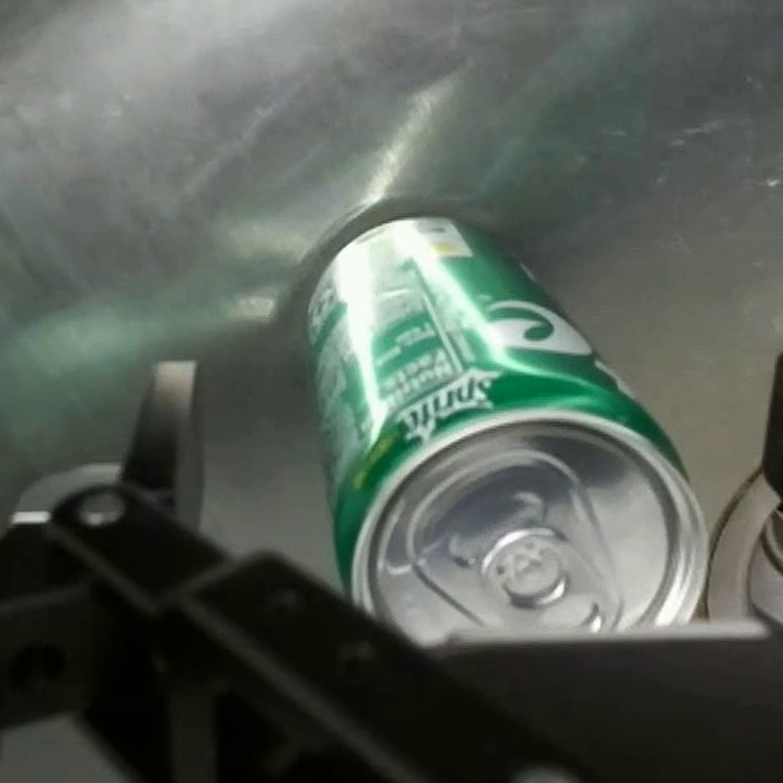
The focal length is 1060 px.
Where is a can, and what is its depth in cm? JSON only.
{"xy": [516, 509], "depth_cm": 16.1}
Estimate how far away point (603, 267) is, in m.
0.256
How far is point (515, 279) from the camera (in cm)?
20.9
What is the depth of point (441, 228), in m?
0.239
